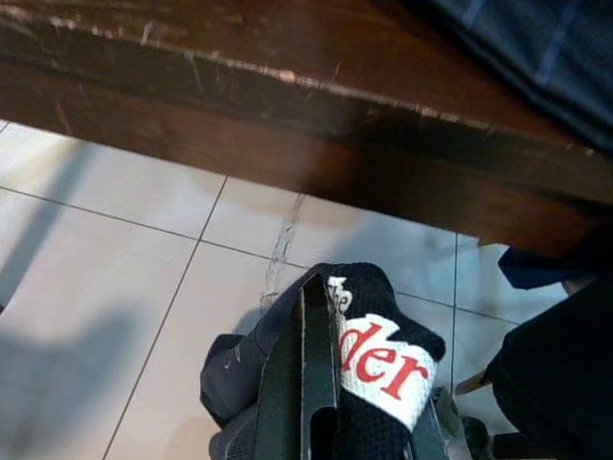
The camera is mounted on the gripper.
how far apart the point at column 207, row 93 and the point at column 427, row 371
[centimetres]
11.5 cm
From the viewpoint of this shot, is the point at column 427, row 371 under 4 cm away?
no
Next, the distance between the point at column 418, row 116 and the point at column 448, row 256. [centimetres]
92.6 cm
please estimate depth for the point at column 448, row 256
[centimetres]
99.4 cm
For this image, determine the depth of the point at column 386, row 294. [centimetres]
8.8 cm
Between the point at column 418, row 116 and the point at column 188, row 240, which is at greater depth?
the point at column 188, row 240
